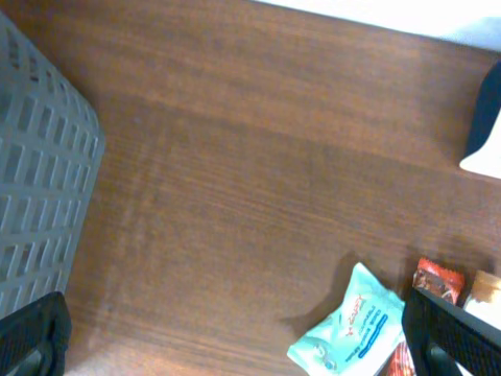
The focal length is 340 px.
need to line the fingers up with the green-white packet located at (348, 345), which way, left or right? right
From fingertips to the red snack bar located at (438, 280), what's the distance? 338 millimeters
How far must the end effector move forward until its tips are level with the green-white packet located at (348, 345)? 166 millimeters
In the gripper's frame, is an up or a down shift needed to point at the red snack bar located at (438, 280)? down
